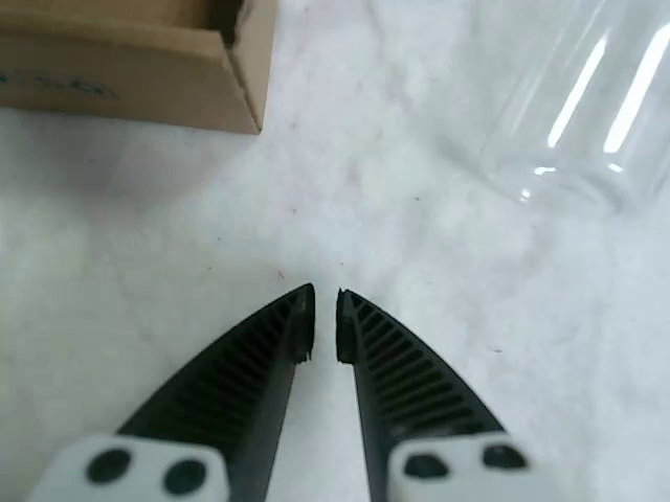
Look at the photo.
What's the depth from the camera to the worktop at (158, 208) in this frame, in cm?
14.9 centimetres or so.
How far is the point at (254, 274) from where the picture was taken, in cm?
14.7 centimetres or so.
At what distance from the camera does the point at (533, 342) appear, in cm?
Approximately 14.5 centimetres.
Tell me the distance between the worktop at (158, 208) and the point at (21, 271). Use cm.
About 4.5 centimetres apart.
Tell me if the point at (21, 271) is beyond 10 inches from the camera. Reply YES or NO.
NO
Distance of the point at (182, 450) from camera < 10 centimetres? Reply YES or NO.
YES
